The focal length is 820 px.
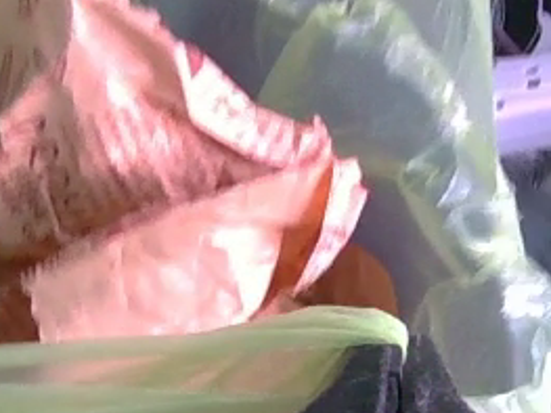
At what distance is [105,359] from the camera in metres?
0.14

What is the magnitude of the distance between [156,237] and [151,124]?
0.03 metres

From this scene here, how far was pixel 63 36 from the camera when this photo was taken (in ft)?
0.60

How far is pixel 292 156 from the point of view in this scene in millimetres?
200

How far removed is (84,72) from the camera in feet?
0.61

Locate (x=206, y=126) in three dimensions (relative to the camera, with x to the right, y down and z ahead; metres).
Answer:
(-0.015, -0.018, 0.192)

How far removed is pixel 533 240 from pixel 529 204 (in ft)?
0.15

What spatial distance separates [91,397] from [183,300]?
53mm

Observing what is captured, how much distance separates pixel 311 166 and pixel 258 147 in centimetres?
1.3

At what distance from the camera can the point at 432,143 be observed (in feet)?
0.68

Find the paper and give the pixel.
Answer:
(55,160)

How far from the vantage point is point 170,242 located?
0.605 feet

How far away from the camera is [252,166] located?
198 mm

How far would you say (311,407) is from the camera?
0.10 m

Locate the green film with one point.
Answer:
[55,401]

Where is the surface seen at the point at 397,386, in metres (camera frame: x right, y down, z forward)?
(0.017, 0.025, 0.109)
